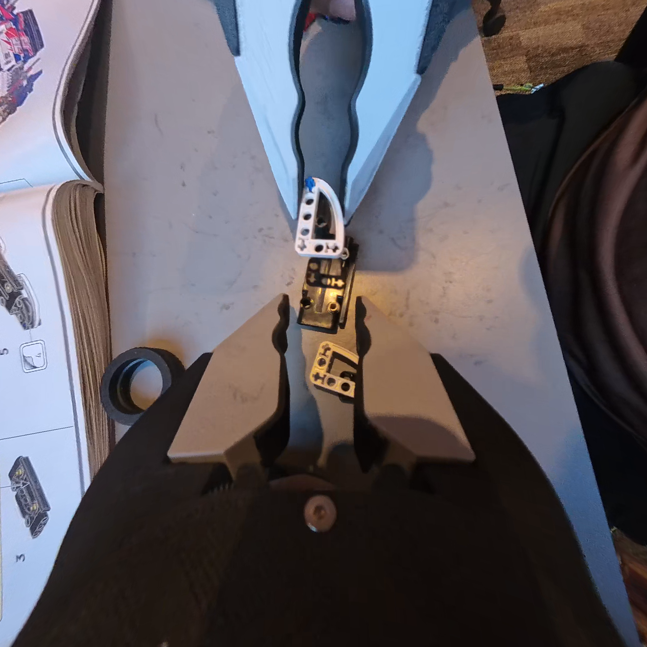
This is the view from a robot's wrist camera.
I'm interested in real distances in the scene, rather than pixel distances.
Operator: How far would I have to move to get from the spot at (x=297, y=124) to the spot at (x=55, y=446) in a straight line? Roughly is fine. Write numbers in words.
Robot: Twenty centimetres.
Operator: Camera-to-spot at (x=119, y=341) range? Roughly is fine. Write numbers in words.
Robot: Seventeen centimetres.
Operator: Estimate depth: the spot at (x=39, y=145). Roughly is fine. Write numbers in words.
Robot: Seventeen centimetres.
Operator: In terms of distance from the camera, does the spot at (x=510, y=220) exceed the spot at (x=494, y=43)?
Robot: No.
